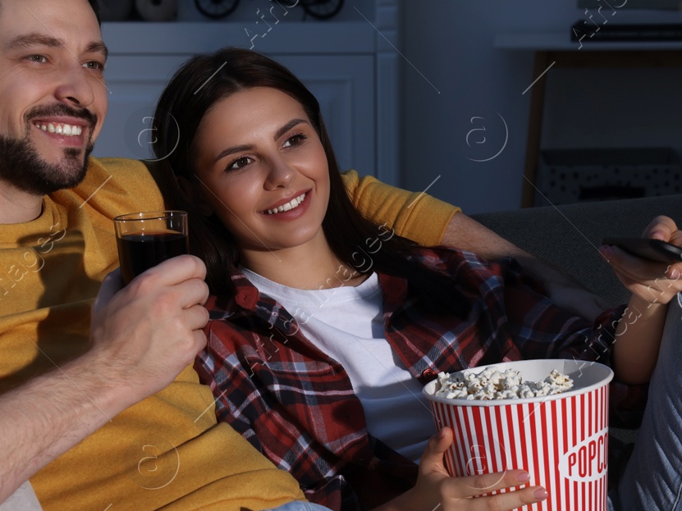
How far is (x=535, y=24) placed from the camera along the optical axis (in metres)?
4.43

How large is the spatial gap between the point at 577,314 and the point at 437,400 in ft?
1.32

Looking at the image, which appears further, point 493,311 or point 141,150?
point 141,150

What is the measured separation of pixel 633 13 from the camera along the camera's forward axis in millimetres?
3881

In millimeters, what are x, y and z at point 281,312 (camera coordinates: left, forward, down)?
(79, 1556, 76)

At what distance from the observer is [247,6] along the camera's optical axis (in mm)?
4288

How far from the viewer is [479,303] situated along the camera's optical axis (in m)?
1.66

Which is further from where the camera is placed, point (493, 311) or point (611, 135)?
point (611, 135)

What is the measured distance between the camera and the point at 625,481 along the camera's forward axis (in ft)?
4.94

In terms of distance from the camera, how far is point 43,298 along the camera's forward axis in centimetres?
143

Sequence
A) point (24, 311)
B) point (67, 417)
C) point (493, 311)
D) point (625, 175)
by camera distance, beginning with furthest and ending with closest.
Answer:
point (625, 175) > point (493, 311) > point (24, 311) > point (67, 417)

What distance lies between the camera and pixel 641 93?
441 centimetres

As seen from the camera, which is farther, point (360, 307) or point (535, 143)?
point (535, 143)

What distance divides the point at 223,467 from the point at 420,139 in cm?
327

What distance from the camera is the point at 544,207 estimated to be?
188 cm

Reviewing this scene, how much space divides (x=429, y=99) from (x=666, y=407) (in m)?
3.21

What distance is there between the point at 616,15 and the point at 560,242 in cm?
225

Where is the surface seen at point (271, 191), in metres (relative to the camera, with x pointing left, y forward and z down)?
(0.09, 1.59, -0.09)

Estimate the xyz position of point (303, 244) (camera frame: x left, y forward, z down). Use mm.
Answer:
(53, 1650, -16)

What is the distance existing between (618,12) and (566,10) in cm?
49

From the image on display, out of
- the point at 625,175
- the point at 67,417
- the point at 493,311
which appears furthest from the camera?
the point at 625,175

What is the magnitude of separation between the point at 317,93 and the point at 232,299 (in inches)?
98.3

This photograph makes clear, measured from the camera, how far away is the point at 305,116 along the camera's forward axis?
1.69m
